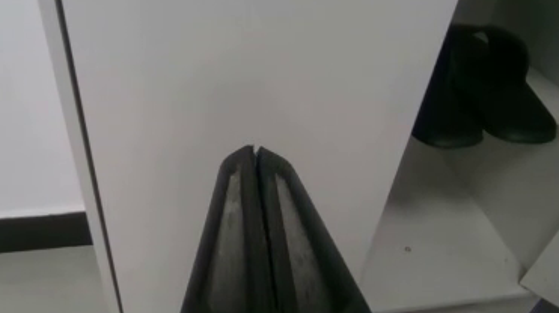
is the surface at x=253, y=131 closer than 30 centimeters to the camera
nope
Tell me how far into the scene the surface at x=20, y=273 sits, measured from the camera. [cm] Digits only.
72.0
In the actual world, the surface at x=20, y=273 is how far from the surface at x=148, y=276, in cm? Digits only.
41.5
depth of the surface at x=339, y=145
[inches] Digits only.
15.4
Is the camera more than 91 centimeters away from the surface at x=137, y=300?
nope
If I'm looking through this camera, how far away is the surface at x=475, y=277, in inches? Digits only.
26.2
